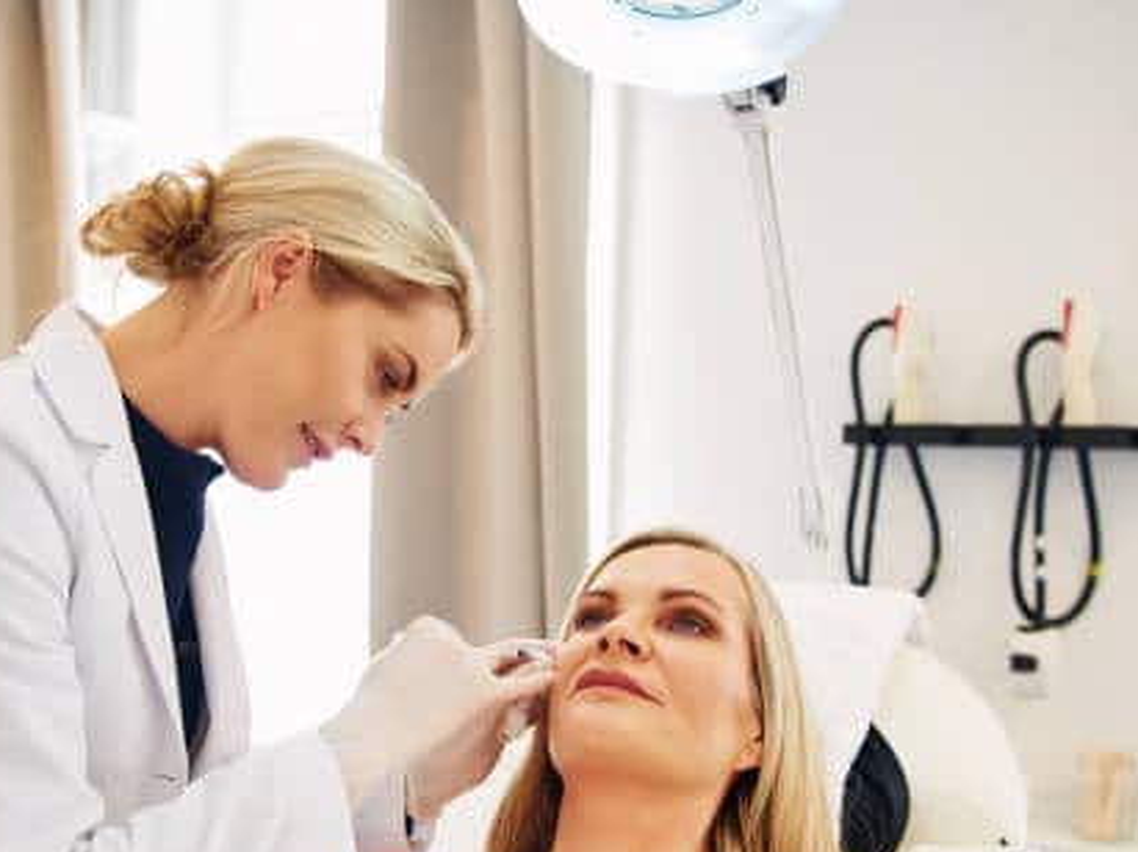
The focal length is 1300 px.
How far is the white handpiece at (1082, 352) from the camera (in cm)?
194.0
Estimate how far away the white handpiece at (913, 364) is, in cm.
204.7
